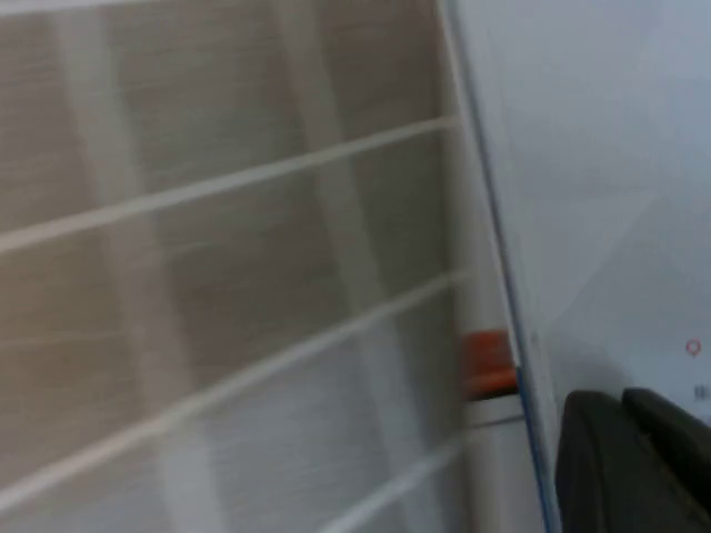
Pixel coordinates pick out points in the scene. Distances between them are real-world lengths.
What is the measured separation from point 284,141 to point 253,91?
1.6 cm

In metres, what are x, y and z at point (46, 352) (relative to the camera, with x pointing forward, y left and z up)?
(0.144, 0.065, -0.015)

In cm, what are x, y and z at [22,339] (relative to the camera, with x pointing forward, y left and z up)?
(14.2, 6.9, -1.2)

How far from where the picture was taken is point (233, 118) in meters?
0.183

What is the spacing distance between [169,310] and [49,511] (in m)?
0.050

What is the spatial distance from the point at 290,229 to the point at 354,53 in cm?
6.5

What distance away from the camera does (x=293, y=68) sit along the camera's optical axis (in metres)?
0.198

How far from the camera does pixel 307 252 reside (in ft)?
0.625

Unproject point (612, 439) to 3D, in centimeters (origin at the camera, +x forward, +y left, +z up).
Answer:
(9.4, -3.6, -2.2)

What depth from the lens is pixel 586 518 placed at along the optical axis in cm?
9.7

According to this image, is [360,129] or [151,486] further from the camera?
[360,129]

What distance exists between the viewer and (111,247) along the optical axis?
15.7cm

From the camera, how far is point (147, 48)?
0.171m

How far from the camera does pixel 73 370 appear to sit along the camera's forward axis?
147mm

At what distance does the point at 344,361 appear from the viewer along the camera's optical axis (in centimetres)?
19.2

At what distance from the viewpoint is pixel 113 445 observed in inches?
5.89

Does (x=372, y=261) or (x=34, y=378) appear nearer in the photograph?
(x=34, y=378)

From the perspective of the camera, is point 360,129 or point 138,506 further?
point 360,129

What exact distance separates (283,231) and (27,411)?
0.257 feet

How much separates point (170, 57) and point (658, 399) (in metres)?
0.139

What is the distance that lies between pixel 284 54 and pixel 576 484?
0.476ft
